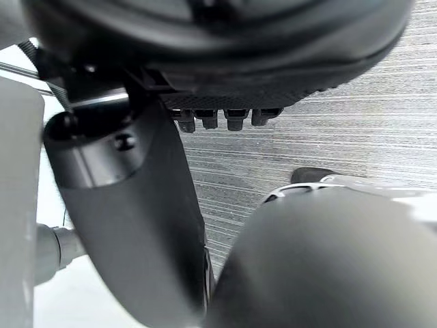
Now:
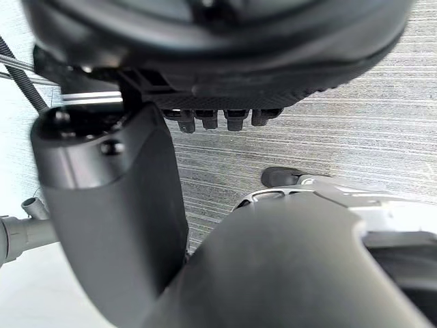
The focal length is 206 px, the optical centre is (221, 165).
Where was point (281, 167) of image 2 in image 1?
[312, 168]
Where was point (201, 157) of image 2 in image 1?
[226, 161]
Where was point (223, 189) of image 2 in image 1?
[251, 193]
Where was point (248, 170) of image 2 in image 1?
[276, 173]
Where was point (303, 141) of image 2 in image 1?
[336, 142]
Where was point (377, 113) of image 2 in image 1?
[417, 109]
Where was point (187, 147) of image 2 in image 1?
[212, 152]
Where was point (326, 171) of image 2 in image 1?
[362, 173]
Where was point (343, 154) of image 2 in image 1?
[380, 153]
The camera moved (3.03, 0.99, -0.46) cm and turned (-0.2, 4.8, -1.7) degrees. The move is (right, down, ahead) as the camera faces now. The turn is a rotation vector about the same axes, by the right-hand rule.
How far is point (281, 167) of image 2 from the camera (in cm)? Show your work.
Same point in image 1: (312, 168)
Lens distortion: small
With the camera's turn undone = (312, 168) rotated by (0.2, -4.8, 1.7) degrees = (292, 170)
Disparity in x = 292 − 281 = 11 px
Pixels from centre = 292 − 221 = 71 px
Depth = (focal length × move right − pixels from centre × move ahead) ÷ disparity = (206 × 3.03 − 71 × (-0.46)) ÷ 11 = (624.18 − (-32.66)) ÷ 11 = 656.84 ÷ 11 = 59.7 cm
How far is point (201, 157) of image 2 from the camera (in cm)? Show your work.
Same point in image 1: (226, 161)
Lens distortion: small
With the camera's turn undone = (226, 161) rotated by (0.2, -4.8, 1.7) degrees = (209, 160)
Disparity in x = 209 − 201 = 8 px, too small to triangulate
Depth by eye ≈ 69.5 cm
